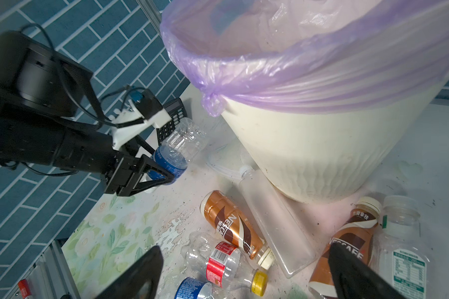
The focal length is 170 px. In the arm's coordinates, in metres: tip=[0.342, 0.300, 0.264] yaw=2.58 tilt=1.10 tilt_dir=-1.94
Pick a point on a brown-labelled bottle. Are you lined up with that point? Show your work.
Brown-labelled bottle: pixel (231, 222)
Where the gripper would land if it went straight down: (289, 268)
Gap right in the picture ≈ -0.092 m
Gap up in the picture ≈ 0.070 m
Picture right, in the arm's axes = (cos(yaw), sin(yaw)) = (cos(2.58), sin(2.58)) = (-0.846, 0.533)
Picture up, in the arm's axes = (-sin(yaw), cos(yaw)) = (-0.533, -0.846)
Move = gap right * picture right + gap up * picture up = -0.092 * (-0.846, 0.533) + 0.070 * (-0.533, -0.846) = (0.041, -0.108) m
Goal = tip + move = (0.342, 0.300) + (0.041, -0.108) = (0.383, 0.192) m
Length of the move = sqrt(0.041^2 + (-0.108)^2) = 0.116 m
Lined up (within 0.02 m)? 0.116 >= 0.02, so no
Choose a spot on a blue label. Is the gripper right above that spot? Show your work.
Blue label: pixel (169, 160)
Where the gripper would land if it went straight down: (289, 268)
Gap right in the picture ≈ -0.188 m
Gap up in the picture ≈ 0.167 m
Picture right, in the arm's axes = (cos(yaw), sin(yaw)) = (cos(2.58), sin(2.58)) = (-0.846, 0.533)
Picture up, in the arm's axes = (-sin(yaw), cos(yaw)) = (-0.533, -0.846)
Move = gap right * picture right + gap up * picture up = -0.188 * (-0.846, 0.533) + 0.167 * (-0.533, -0.846) = (0.070, -0.241) m
Goal = tip + move = (0.342, 0.300) + (0.070, -0.241) = (0.412, 0.059) m
Length of the move = sqrt(0.070^2 + (-0.241)^2) = 0.251 m
Lined up (within 0.02 m)? 0.251 >= 0.02, so no
